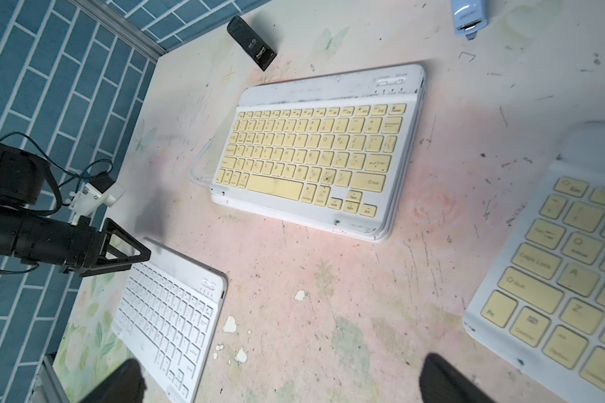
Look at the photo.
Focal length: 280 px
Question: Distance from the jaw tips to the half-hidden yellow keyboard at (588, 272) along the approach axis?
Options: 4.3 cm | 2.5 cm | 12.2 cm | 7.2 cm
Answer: 7.2 cm

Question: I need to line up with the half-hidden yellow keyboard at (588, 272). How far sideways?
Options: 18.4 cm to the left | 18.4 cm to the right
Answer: 18.4 cm to the right

